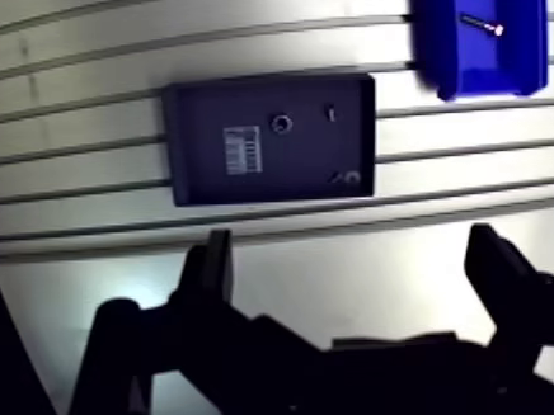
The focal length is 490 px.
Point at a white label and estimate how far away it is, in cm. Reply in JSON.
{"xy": [243, 151], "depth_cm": 51.0}
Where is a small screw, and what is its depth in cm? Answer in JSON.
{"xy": [494, 29], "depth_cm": 45.2}
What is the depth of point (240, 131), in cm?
50.3
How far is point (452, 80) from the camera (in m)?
0.429
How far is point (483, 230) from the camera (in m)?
0.156
